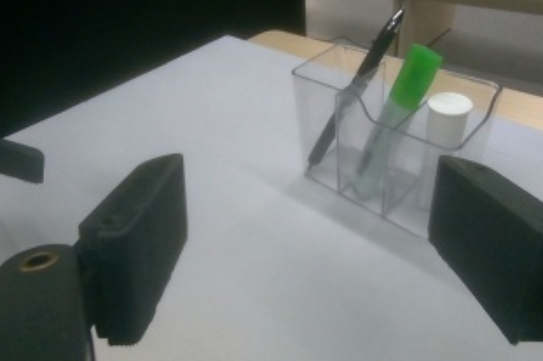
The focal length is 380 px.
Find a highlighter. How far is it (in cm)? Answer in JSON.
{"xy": [421, 63], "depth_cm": 24.8}
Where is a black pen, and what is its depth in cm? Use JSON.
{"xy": [367, 68], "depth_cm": 28.2}
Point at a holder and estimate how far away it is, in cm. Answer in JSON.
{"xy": [398, 201], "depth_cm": 27.0}
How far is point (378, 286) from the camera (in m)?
0.250
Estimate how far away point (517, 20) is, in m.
2.129
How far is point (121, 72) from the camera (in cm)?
126.3
